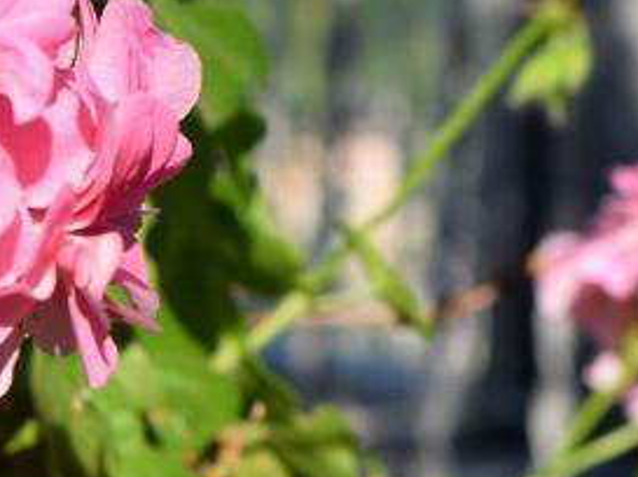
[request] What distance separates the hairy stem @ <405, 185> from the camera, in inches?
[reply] approx. 37.5 in
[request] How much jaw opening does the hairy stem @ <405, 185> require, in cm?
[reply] approx. 0.4 cm
